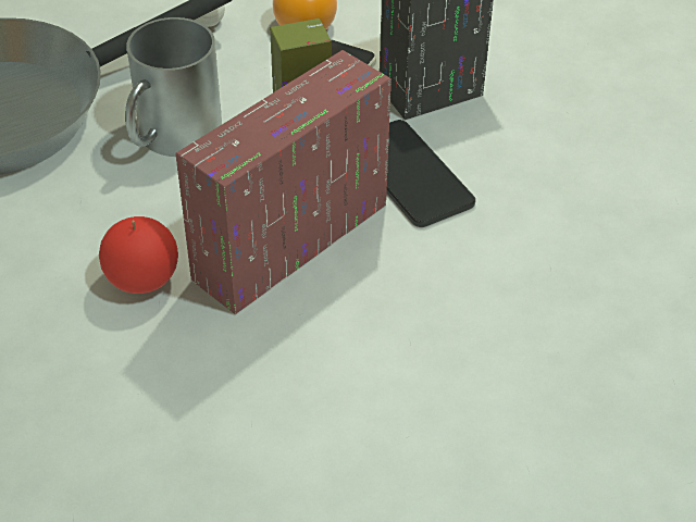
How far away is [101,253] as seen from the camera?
3.745 feet

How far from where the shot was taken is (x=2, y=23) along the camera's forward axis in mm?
1400

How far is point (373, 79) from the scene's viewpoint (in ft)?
3.737

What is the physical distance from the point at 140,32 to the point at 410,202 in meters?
0.328

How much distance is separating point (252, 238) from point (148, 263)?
0.101 metres

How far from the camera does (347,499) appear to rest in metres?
1.017

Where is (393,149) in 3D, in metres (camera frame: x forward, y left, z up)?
(1.306, -0.047, 0.117)

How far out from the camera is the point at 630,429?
42.07 inches

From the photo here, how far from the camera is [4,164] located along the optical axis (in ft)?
4.147

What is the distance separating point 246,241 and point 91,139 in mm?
308

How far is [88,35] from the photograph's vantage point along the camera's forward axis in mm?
1455

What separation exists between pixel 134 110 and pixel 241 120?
0.183m

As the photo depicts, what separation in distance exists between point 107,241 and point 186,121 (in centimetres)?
19.4

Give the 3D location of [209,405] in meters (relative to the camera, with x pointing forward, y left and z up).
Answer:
(1.083, 0.121, -0.125)

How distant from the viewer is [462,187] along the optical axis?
1.266m

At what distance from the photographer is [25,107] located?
1356mm

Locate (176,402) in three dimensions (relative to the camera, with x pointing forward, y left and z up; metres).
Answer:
(1.084, 0.149, -0.124)
